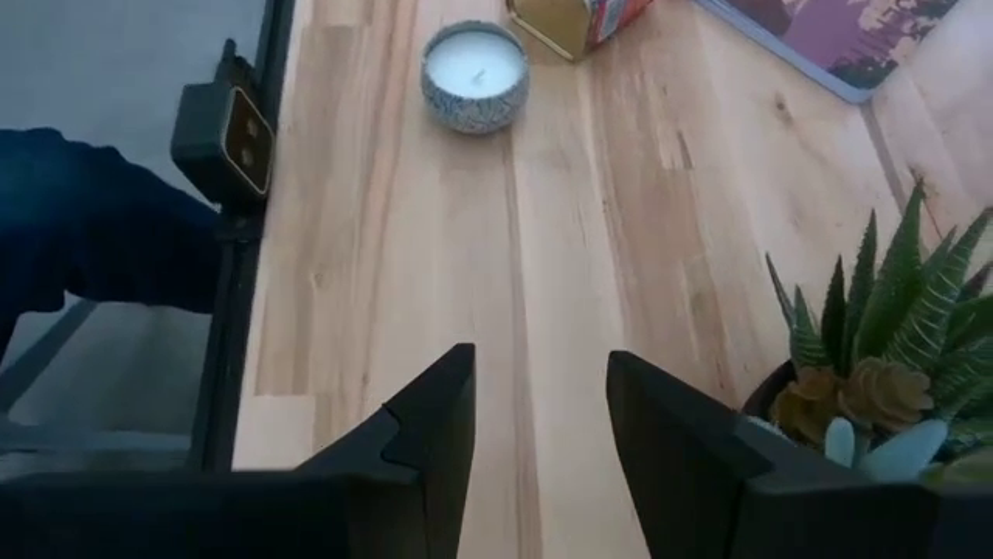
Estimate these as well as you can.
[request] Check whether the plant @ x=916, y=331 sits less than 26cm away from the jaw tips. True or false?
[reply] true
